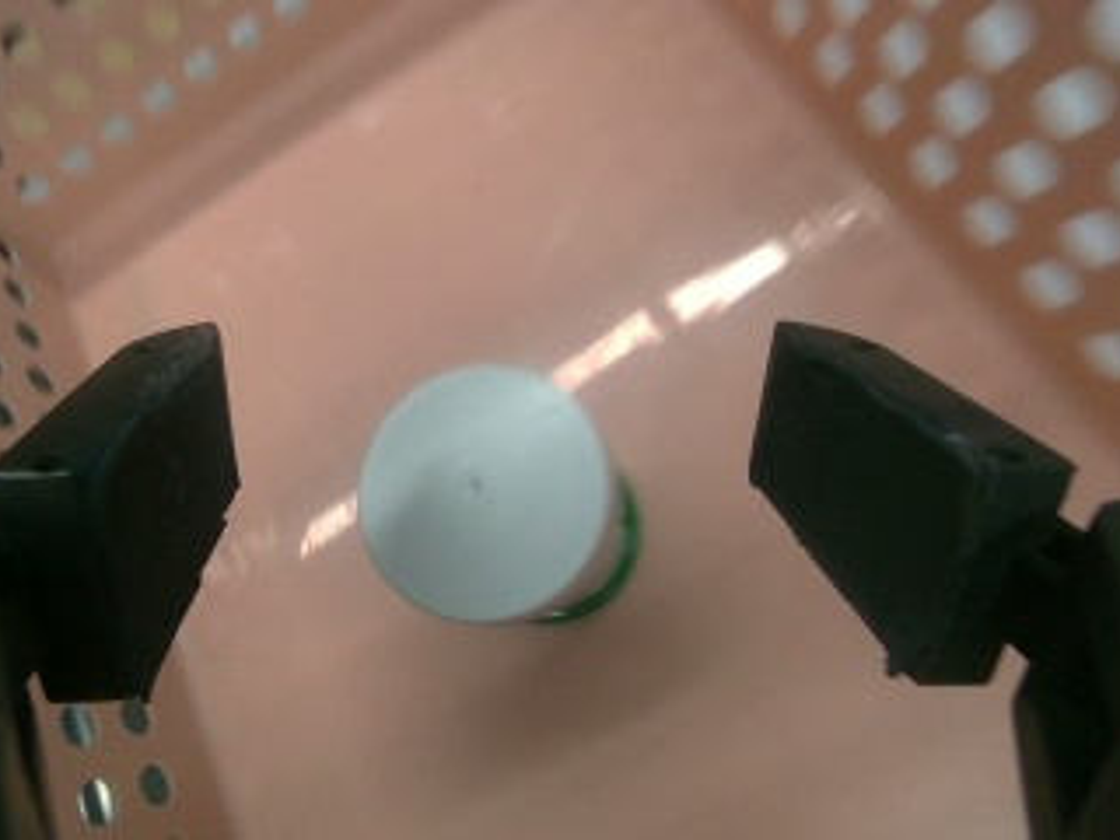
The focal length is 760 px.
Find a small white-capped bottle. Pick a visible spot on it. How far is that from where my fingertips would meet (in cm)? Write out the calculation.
Where the fingertips would meet: at (489, 388), depth ~ 10.8 cm
Small white-capped bottle: at (495, 502), depth ~ 11.4 cm
Ahead = object depth - fingertip depth = 11.4 - 10.8 = 0.6 cm
Right of the fingertips ~ 0.1 cm
Down from the fingertips ~ 1.7 cm
Distance = sqrt(ahead**2 + right**2 + down**2) = sqrt(0.6**2 + 0.1**2 + 1.7**2) = 1.8 cm
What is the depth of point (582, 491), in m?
0.111
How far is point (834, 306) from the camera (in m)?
0.160
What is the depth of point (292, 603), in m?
0.181
